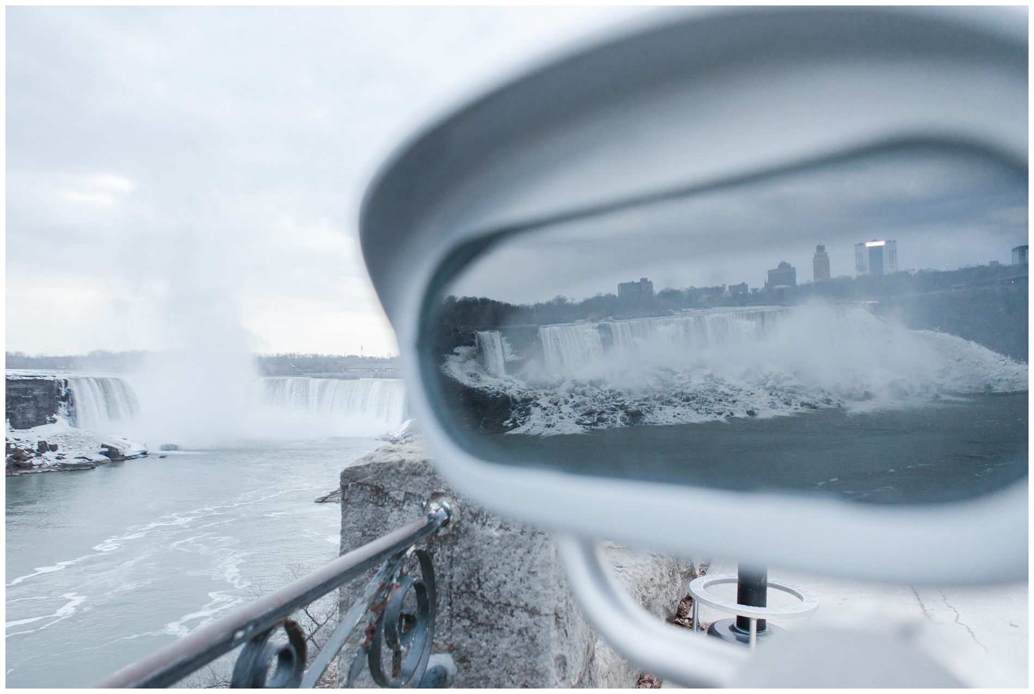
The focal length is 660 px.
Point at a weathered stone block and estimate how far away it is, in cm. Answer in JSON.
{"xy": [499, 580], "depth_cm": 128.3}
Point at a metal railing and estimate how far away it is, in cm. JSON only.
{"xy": [307, 591], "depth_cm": 92.4}
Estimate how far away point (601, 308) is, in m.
0.568
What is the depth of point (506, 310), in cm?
61.8
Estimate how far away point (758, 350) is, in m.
0.521
